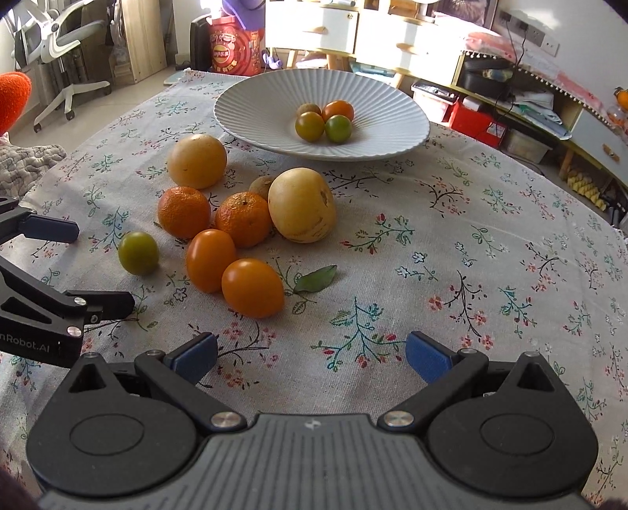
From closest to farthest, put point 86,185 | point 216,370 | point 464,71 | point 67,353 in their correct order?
point 67,353
point 216,370
point 86,185
point 464,71

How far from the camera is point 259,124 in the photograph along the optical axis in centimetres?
25.2

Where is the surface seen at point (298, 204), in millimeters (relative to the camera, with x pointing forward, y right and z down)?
(170, -7, -37)

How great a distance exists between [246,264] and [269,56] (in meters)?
1.307

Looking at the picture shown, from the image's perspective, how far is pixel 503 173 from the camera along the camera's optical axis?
0.920 feet

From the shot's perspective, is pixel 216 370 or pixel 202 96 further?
pixel 202 96

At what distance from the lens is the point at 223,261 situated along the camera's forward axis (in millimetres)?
159

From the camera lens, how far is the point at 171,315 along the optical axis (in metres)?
0.158

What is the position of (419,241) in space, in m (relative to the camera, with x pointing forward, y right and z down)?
(0.198, 0.077, -0.018)

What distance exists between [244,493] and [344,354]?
11.7cm

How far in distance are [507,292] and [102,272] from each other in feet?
0.968

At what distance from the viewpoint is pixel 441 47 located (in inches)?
29.17

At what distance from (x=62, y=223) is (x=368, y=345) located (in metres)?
0.238

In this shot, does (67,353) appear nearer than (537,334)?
Yes

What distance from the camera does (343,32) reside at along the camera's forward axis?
82.3 centimetres

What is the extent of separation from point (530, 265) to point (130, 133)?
0.441 meters

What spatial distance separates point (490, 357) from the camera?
15.1cm

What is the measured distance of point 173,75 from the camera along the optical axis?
1.233 m

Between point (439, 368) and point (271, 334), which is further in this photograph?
point (271, 334)

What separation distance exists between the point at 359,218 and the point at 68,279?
0.225 m

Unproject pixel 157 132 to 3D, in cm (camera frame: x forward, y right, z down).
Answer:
(27.4, -17.5, -15.3)

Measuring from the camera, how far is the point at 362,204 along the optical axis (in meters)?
0.213

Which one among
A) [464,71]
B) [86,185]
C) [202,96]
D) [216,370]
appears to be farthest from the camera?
[464,71]
